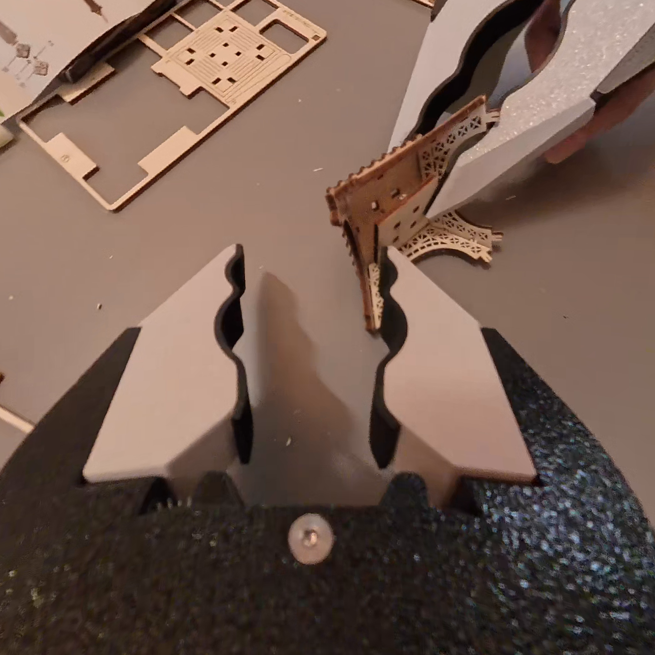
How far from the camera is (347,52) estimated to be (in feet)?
0.667

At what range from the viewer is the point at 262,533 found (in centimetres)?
5.4

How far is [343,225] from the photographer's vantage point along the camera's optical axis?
0.418 feet

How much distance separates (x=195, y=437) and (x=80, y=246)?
0.515 feet

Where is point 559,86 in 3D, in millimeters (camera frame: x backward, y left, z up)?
(-118, -78, 82)

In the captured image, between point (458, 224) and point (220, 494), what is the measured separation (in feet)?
0.523

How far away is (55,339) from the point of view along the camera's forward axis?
16.4cm

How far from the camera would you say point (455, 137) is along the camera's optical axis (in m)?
0.134

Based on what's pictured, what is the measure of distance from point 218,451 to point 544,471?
0.058 m

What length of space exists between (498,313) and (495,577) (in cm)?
13.6

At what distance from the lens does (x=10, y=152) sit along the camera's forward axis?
0.186 metres

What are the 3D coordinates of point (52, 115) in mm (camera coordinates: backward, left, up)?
(-191, 158, 122)

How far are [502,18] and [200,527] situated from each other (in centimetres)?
18.2

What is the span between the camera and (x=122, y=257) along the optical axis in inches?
6.82

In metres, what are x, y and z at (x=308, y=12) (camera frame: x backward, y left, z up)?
(-0.211, 0.012, 0.200)

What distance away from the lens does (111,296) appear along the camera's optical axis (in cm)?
16.9

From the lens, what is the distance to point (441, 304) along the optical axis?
10.3 centimetres
